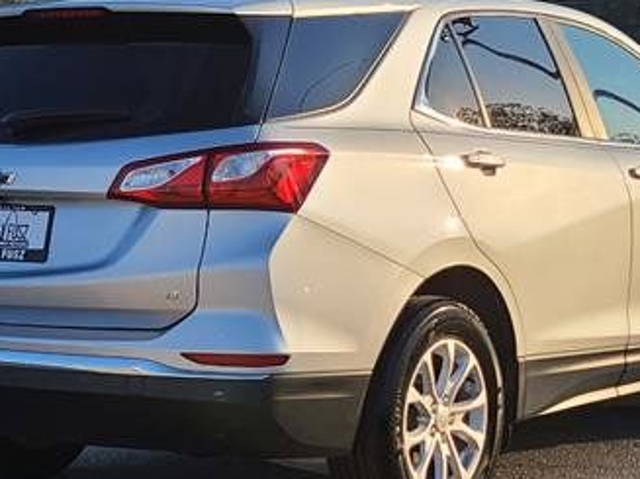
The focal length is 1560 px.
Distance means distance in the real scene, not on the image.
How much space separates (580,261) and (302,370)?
1.47 meters

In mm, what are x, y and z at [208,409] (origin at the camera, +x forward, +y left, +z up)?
(4413, 316, -482)

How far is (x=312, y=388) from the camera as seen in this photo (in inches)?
176

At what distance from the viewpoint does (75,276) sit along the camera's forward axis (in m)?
4.56

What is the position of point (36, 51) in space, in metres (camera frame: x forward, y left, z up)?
(4.98, 0.91, 0.60)

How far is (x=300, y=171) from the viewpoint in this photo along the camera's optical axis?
14.7 ft

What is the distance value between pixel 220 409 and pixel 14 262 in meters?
0.80

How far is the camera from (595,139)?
5.81 meters

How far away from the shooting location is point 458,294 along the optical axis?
5.06m

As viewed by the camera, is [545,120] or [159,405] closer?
[159,405]

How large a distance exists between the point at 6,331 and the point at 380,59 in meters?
1.44

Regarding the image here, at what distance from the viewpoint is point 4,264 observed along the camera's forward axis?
185 inches

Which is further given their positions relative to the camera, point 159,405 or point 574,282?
point 574,282

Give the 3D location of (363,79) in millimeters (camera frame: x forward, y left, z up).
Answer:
(4871, -134, 501)

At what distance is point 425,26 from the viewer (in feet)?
17.0

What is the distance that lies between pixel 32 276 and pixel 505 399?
1.68m

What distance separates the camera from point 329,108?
4.69 metres

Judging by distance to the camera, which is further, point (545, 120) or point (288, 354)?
point (545, 120)

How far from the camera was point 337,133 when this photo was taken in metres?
4.63

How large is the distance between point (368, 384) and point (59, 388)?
0.91 meters

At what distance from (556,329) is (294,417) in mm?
1323
